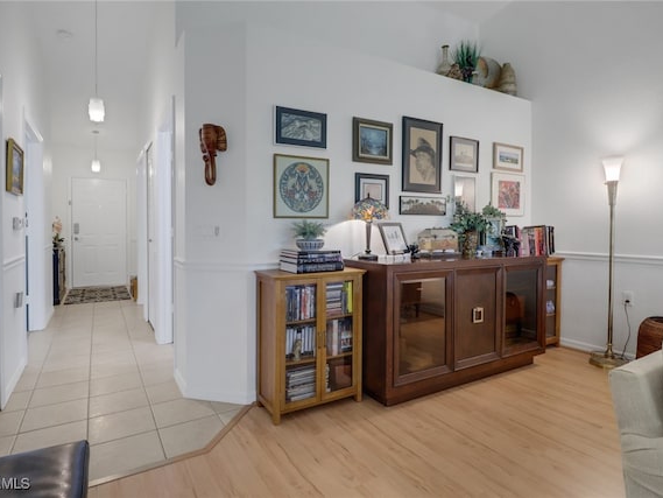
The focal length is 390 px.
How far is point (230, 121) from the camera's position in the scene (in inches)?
97.9

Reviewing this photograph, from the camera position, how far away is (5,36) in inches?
102

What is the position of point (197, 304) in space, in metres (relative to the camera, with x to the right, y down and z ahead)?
(-0.87, 0.36, 2.54)

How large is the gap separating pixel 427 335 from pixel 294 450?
1.15m

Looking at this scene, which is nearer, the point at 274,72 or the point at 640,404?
the point at 640,404

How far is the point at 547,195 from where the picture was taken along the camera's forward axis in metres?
3.90

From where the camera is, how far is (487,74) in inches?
157

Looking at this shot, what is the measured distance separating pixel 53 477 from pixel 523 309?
3.17 metres

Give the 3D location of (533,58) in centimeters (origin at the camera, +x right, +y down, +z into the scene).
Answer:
(199, -188, 393)

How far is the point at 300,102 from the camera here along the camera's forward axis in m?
2.67

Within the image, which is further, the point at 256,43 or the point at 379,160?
the point at 379,160

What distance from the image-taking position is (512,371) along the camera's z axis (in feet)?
10.2

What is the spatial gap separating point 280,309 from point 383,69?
203 cm

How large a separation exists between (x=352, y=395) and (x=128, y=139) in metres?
6.58

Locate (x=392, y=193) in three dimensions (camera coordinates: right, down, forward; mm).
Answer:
(478, -444, 3125)

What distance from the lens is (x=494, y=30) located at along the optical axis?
4.19 m

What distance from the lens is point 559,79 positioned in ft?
12.2

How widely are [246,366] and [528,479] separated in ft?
5.35

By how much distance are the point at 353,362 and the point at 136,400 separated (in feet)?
4.77

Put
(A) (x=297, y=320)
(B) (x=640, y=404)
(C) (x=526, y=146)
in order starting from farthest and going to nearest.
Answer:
(C) (x=526, y=146), (A) (x=297, y=320), (B) (x=640, y=404)

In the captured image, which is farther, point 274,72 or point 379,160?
point 379,160

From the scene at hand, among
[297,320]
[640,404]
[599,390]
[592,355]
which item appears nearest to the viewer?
[640,404]

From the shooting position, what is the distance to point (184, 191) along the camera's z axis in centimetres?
254
